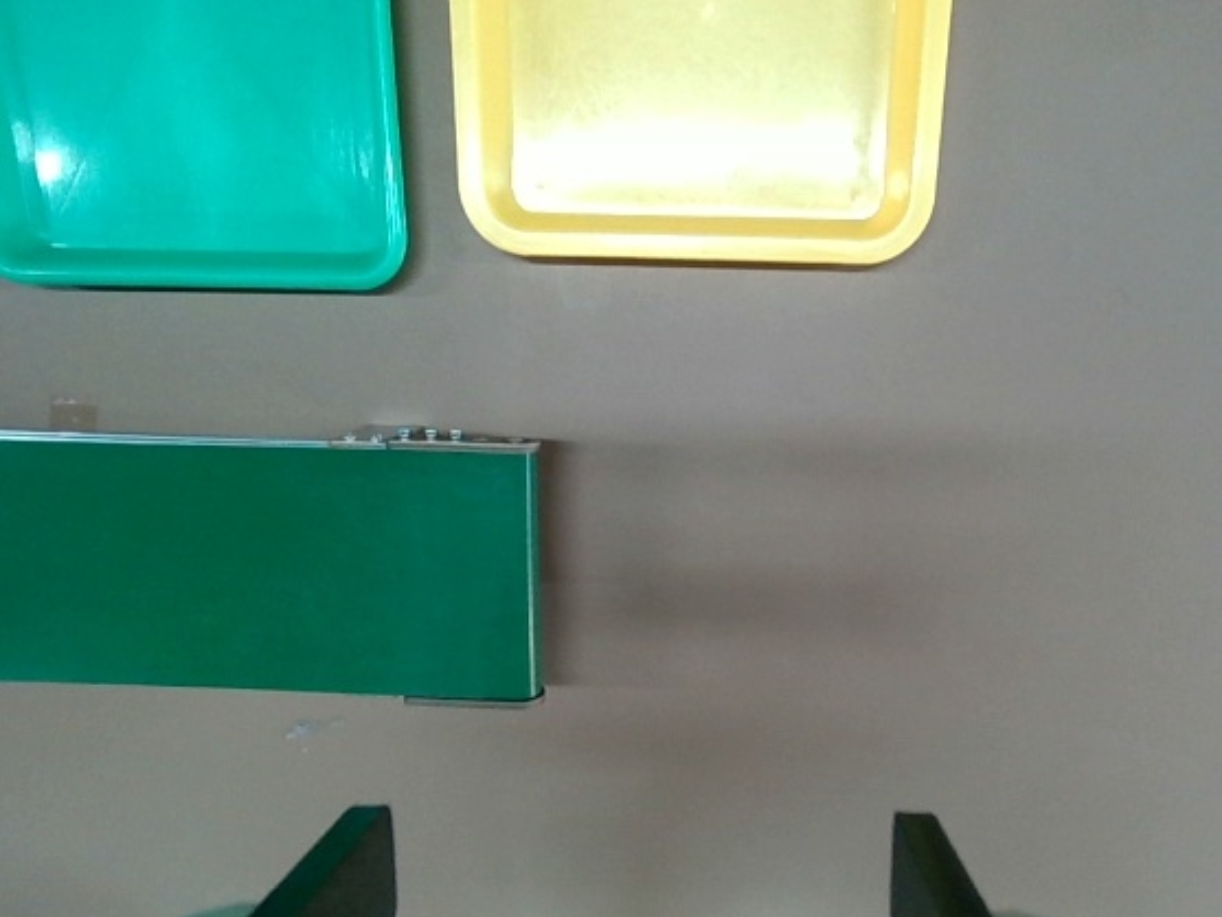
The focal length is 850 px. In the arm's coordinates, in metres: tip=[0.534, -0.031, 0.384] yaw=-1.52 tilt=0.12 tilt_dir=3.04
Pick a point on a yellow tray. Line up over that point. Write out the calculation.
Yellow tray: pixel (703, 126)
Spot straight below the gripper: (695, 475)
Offset right in the picture ≈ 0.008 m
Offset up in the picture ≈ 0.205 m
Picture right, in the arm's axes = (cos(yaw), sin(yaw)) = (cos(-1.52), sin(-1.52)) = (0.051, -0.999)
Picture up, in the arm's axes = (-sin(yaw), cos(yaw)) = (0.999, 0.051)
Move = offset right × picture right + offset up × picture up = 0.008 × (0.051, -0.999) + 0.205 × (0.999, 0.051) = (0.205, 0.002) m
New position = tip + move = (0.534, -0.031) + (0.205, 0.002) = (0.739, -0.029) m
Length of the move = √(0.205² + 0.002²) = 0.205 m
Lined up before the move (within 0.02 m)? 0.205 ≥ 0.02, so no
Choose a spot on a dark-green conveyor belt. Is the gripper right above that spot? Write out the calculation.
Dark-green conveyor belt: pixel (266, 564)
Spot straight below the gripper: (695, 475)
Offset right in the picture ≈ -0.245 m
Offset up in the picture ≈ -0.037 m
Picture right, in the arm's axes = (cos(yaw), sin(yaw)) = (cos(-1.52), sin(-1.52)) = (0.051, -0.999)
Picture up, in the arm's axes = (-sin(yaw), cos(yaw)) = (0.999, 0.051)
Move = offset right × picture right + offset up × picture up = -0.245 × (0.051, -0.999) + (-0.037) × (0.999, 0.051) = (-0.049, 0.243) m
New position = tip + move = (0.534, -0.031) + (-0.049, 0.243) = (0.485, 0.212) m
Length of the move = √((-0.049)² + 0.243²) = 0.248 m
Lined up (within 0.02 m)? 0.248 ≥ 0.02, so no
